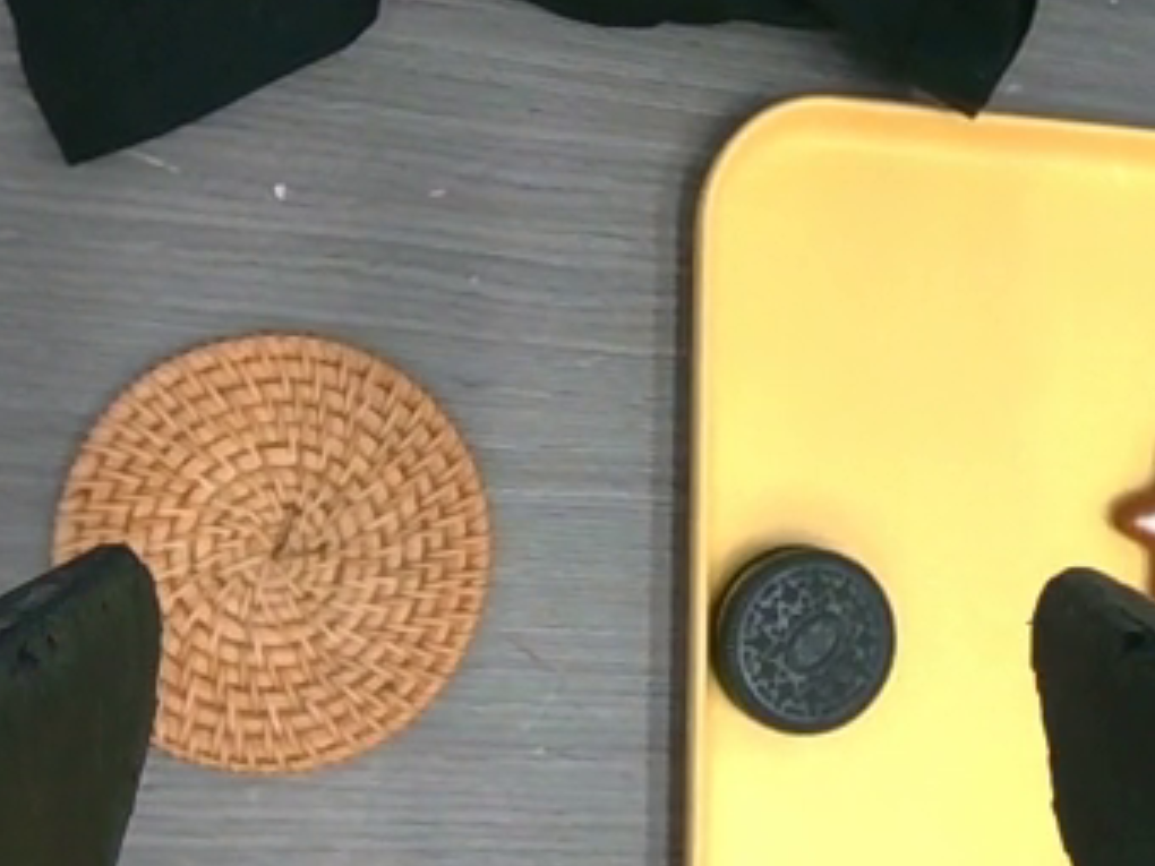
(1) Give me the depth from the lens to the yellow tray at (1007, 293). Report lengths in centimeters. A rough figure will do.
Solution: 39
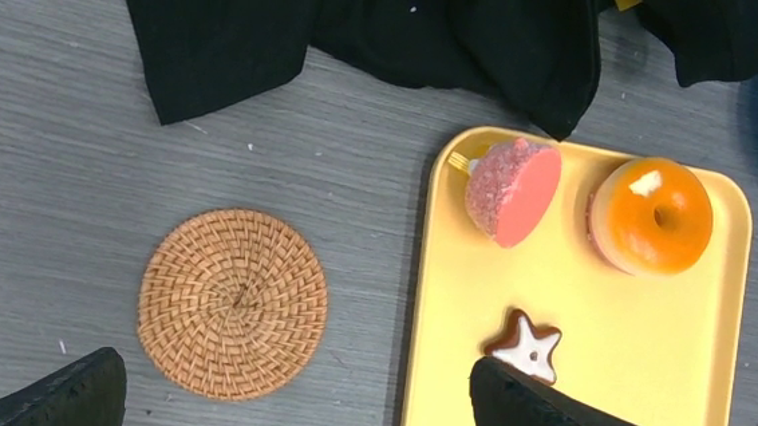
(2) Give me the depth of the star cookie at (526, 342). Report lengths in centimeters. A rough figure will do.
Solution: 33
